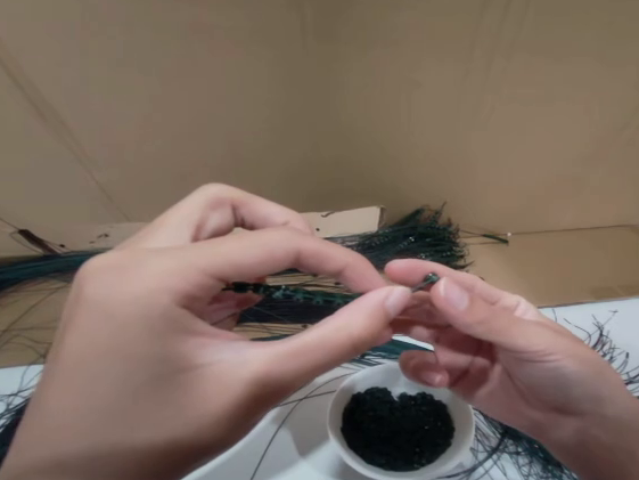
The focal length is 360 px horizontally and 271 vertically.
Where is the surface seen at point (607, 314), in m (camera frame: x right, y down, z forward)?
(0.353, 0.116, 0.381)

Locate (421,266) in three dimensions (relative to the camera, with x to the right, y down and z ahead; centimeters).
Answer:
(3.8, 1.2, 12.9)

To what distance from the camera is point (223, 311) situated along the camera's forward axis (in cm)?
12.8

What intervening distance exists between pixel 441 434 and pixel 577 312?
0.270 meters

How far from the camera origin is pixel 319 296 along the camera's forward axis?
0.118 metres

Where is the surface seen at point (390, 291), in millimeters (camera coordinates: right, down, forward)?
(23, 22, 114)

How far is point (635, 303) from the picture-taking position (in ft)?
1.275

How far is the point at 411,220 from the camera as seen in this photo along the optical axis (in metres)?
0.475

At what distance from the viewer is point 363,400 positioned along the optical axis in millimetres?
294

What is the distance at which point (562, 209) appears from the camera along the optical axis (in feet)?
1.613

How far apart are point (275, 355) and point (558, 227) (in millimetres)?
573

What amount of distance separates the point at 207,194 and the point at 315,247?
0.042 m

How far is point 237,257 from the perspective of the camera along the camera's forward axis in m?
0.099

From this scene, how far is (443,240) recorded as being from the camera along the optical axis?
1.482ft

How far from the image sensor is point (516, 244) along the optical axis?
49.6cm
